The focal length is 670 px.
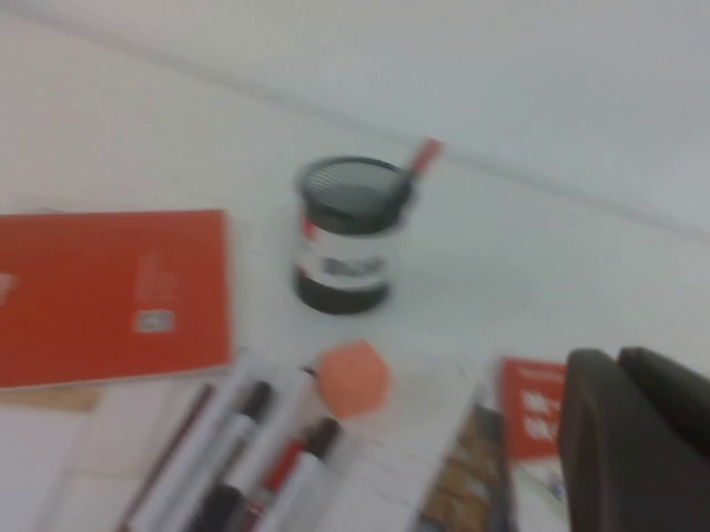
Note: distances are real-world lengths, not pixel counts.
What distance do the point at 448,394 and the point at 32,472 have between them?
0.910 ft

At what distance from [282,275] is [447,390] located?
0.589 feet

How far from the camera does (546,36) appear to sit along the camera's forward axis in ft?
2.22

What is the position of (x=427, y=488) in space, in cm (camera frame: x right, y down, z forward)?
(5.1, 13.5, 42.1)

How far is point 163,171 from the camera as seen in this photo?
2.327 feet

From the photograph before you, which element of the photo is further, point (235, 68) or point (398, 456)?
point (235, 68)

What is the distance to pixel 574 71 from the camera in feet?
2.24

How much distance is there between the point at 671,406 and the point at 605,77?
0.66 metres

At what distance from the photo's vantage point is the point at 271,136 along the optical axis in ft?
2.61

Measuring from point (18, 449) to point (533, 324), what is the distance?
1.289 ft

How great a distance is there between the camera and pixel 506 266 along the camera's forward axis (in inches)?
24.75

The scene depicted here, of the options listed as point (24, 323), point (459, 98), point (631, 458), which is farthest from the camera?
point (459, 98)

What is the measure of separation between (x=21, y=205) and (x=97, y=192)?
0.07 meters

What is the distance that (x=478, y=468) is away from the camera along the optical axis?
43.5 cm

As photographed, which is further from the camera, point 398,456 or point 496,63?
point 496,63

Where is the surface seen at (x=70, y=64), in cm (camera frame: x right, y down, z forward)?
(-37.3, -28.3, 91.6)

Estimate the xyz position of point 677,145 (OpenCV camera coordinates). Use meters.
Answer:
(0.329, -0.127, 0.673)

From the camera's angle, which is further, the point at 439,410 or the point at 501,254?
the point at 501,254

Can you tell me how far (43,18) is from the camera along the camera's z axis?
1.01 m

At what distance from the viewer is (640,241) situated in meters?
0.68

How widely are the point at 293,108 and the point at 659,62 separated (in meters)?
0.43

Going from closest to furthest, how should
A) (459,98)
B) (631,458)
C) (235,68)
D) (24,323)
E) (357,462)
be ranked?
(631,458)
(357,462)
(24,323)
(459,98)
(235,68)

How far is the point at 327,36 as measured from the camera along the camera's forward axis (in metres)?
0.79
